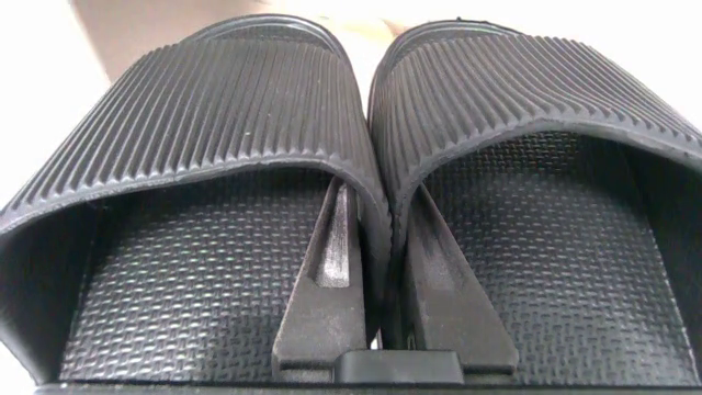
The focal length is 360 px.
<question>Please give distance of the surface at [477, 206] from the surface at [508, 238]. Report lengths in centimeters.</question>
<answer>2cm or so.</answer>
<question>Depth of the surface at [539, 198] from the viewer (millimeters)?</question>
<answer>Maybe 163mm.</answer>
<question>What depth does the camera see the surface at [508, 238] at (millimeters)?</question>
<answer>Depth: 159mm.</answer>
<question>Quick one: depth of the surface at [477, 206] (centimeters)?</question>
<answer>Around 16cm.</answer>
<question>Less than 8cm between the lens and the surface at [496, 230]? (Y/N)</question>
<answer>N</answer>
